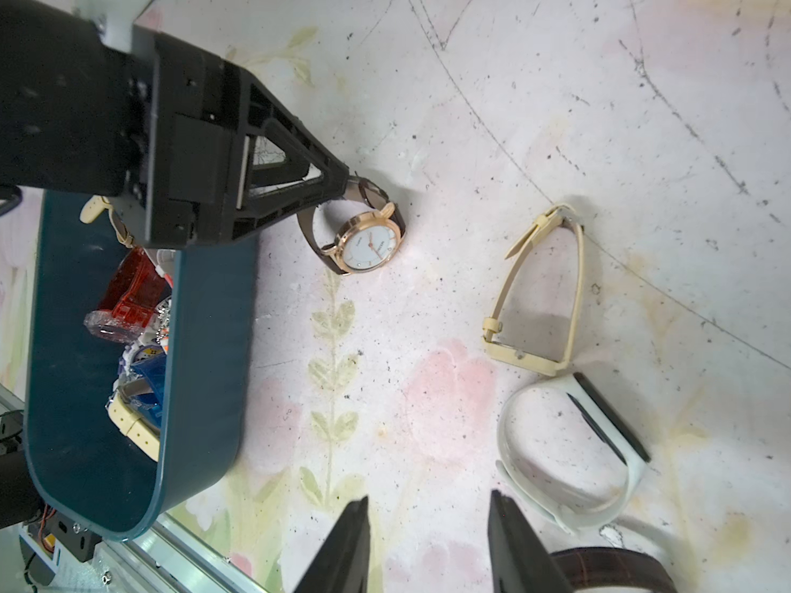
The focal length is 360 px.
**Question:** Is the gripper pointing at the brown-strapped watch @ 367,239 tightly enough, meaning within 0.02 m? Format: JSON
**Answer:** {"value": false}

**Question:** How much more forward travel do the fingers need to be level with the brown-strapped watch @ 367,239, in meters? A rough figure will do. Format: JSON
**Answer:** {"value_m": 0.13}

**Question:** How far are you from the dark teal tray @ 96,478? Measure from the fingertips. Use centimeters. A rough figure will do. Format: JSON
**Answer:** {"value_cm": 28}

